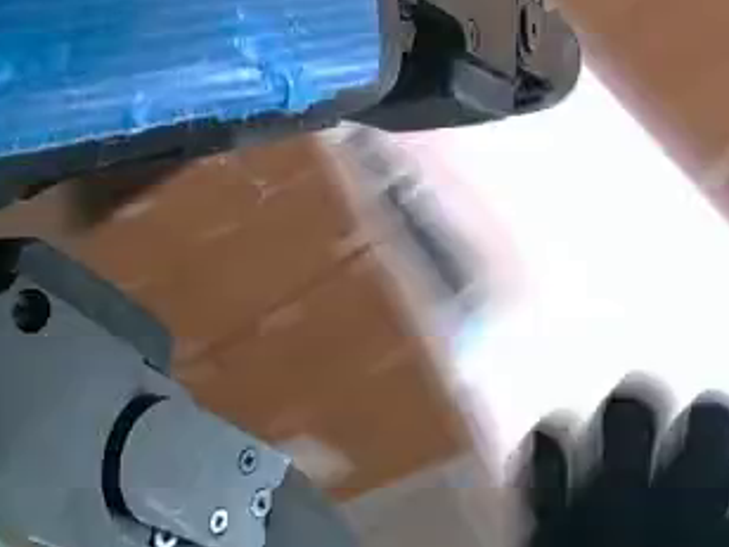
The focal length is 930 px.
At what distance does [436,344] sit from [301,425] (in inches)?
14.82

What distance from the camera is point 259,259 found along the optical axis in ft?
8.34

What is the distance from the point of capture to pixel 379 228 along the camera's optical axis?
264.7cm

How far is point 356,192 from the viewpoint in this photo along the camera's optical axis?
265.4cm

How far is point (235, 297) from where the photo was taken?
8.203 ft

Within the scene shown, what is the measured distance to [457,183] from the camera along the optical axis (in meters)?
2.68

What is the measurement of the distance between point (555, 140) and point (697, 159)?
0.58 metres

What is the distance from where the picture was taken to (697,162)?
77.44 inches

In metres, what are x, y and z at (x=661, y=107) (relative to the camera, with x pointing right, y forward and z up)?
(0.671, 2.068, 0.374)

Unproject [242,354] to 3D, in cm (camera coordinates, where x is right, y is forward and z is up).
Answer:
(-30.9, 239.0, -20.5)

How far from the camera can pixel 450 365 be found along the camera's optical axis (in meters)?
2.21

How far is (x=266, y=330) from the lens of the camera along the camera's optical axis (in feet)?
7.87

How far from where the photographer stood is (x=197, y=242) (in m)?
2.66

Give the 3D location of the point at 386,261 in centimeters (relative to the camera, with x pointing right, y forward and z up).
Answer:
(6.0, 242.4, 3.2)
